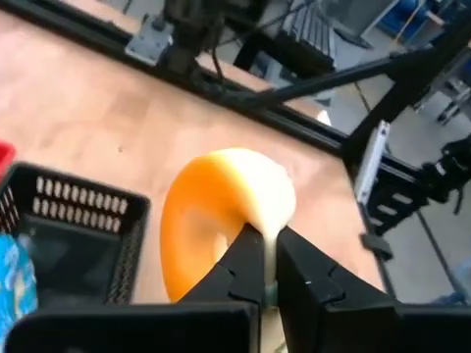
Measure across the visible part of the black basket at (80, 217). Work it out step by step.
Real size: about 9.8 cm
Edge pixels: (39, 299), (73, 176)
Size in pixels = sqrt((73 - 39)^2 + (299 - 176)^2) = 128 px
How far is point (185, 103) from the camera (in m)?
0.507
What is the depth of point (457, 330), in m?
0.035
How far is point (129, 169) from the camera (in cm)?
36.9
